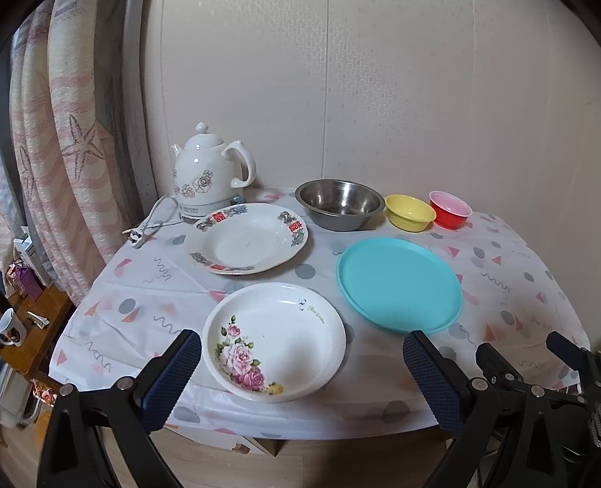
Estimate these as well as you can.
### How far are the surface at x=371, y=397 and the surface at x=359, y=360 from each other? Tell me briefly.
Close to 46 mm.

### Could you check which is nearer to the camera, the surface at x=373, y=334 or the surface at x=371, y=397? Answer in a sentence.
I'd say the surface at x=371, y=397.

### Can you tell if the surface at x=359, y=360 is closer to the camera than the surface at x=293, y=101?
yep

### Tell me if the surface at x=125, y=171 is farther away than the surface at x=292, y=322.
yep

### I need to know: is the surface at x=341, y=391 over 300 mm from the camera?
nope

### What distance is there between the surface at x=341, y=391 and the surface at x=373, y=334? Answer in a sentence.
The distance is about 85 mm.

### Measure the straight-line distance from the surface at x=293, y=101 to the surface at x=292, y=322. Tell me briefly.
Roughly 475 mm in a straight line.

